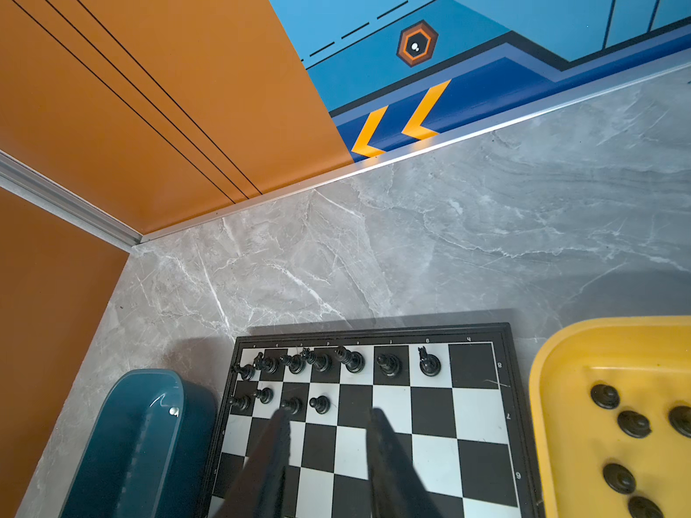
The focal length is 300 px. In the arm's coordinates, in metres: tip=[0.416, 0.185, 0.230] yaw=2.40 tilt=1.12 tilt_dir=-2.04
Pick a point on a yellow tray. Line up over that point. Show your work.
Yellow tray: pixel (647, 362)
Going straight down, the gripper lands at: (439, 445)
Gap right in the image: about 0.151 m
Gap up in the image: about 0.044 m
Image right, in the arm's axes = (cos(yaw), sin(yaw)) = (cos(2.40), sin(2.40)) = (-0.737, 0.675)
Image up, in the arm's axes = (-sin(yaw), cos(yaw)) = (-0.675, -0.737)
Move = gap right * image right + gap up * image up = 0.151 * (-0.737, 0.675) + 0.044 * (-0.675, -0.737) = (-0.141, 0.069) m
New position = tip + move = (0.416, 0.185) + (-0.141, 0.069) = (0.275, 0.254) m
Length of the move = sqrt((-0.141)^2 + 0.069^2) = 0.157 m
Lined up already (within 0.02 m)? 0.157 >= 0.02, so no
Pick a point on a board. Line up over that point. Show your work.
Board: pixel (457, 415)
Going straight down, the gripper lands at: (439, 445)
Gap right in the image: about 0.019 m
Gap up in the image: about 0.020 m
Image right, in the arm's axes = (cos(yaw), sin(yaw)) = (cos(2.40), sin(2.40)) = (-0.737, 0.675)
Image up, in the arm's axes = (-sin(yaw), cos(yaw)) = (-0.675, -0.737)
Move = gap right * image right + gap up * image up = 0.019 * (-0.737, 0.675) + 0.020 * (-0.675, -0.737) = (-0.028, -0.002) m
New position = tip + move = (0.416, 0.185) + (-0.028, -0.002) = (0.388, 0.183) m
Length of the move = sqrt((-0.028)^2 + (-0.002)^2) = 0.028 m
Lined up already (within 0.02 m)? 0.028 >= 0.02, so no
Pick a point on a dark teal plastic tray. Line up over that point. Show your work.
Dark teal plastic tray: pixel (136, 484)
Going straight down, the gripper lands at: (439, 445)
Gap right in the image: about -0.396 m
Gap up in the image: about -0.032 m
Image right, in the arm's axes = (cos(yaw), sin(yaw)) = (cos(2.40), sin(2.40)) = (-0.737, 0.675)
Image up, in the arm's axes = (-sin(yaw), cos(yaw)) = (-0.675, -0.737)
Move = gap right * image right + gap up * image up = -0.396 * (-0.737, 0.675) + (-0.032) * (-0.675, -0.737) = (0.313, -0.244) m
New position = tip + move = (0.416, 0.185) + (0.313, -0.244) = (0.729, -0.059) m
Length of the move = sqrt(0.313^2 + (-0.244)^2) = 0.397 m
Lined up already (within 0.02 m)? 0.397 >= 0.02, so no
